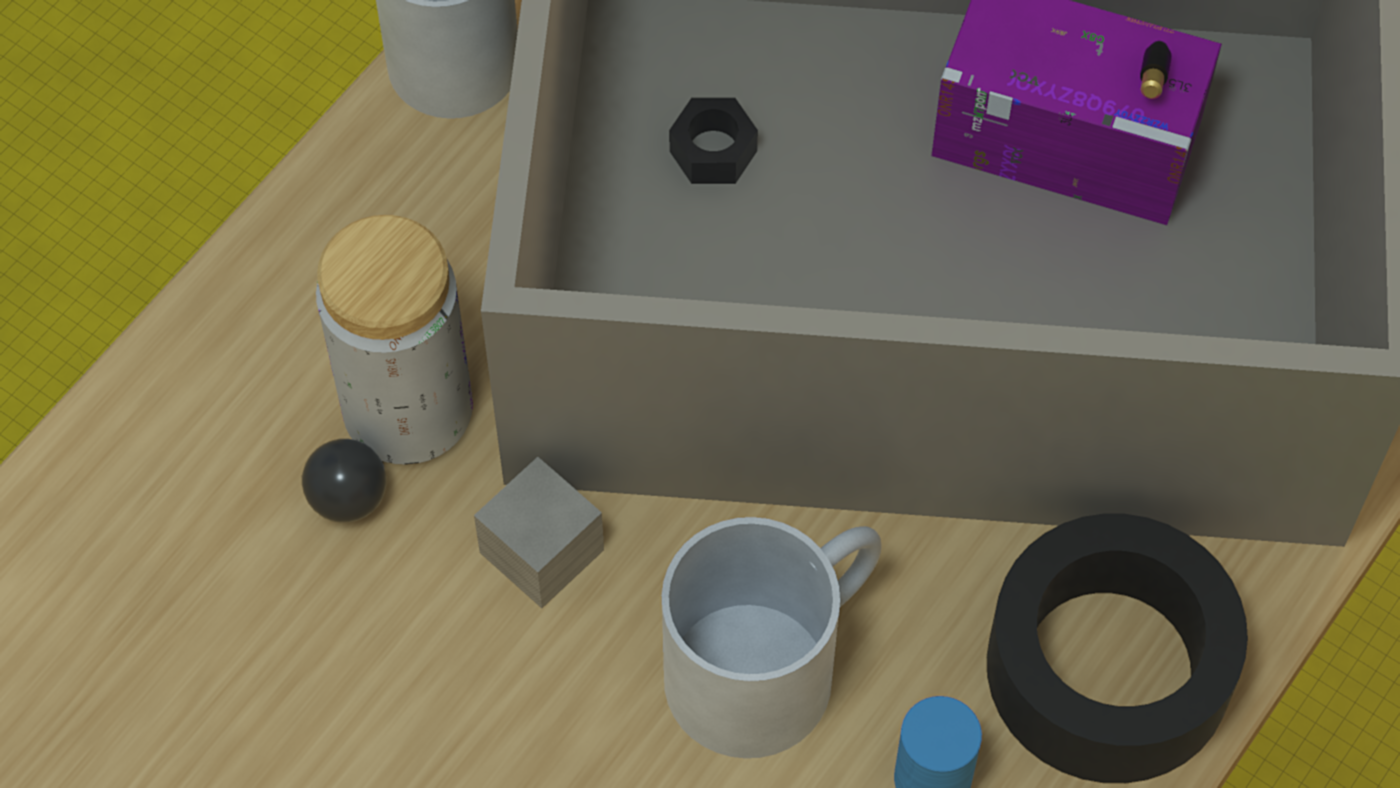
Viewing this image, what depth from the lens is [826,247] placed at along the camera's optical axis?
150.8cm

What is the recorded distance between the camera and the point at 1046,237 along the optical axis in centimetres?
151.0

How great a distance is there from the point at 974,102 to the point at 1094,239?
0.315 ft

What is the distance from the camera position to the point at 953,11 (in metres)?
1.570

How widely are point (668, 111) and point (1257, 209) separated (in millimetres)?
301

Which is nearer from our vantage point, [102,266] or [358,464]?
[358,464]

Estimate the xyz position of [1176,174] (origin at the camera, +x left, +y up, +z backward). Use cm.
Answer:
(-23.1, 10.6, -147.1)

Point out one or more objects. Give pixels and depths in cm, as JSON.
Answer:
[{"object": "block", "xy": [539, 532], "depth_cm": 139.3}, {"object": "mug", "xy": [756, 626], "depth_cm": 141.2}]

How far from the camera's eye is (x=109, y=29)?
2693 mm

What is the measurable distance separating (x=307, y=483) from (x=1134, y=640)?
0.392 metres

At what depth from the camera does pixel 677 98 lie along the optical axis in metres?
1.548

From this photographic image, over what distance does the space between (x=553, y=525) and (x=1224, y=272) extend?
36.4 cm

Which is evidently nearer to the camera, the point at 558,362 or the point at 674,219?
the point at 558,362

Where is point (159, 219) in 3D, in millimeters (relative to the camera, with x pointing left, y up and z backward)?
(463, 150, -2602)

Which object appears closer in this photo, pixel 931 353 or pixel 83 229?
pixel 931 353

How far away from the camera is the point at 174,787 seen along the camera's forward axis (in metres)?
1.379

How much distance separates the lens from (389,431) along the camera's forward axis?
1.418 meters

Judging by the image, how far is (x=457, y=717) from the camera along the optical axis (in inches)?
54.92
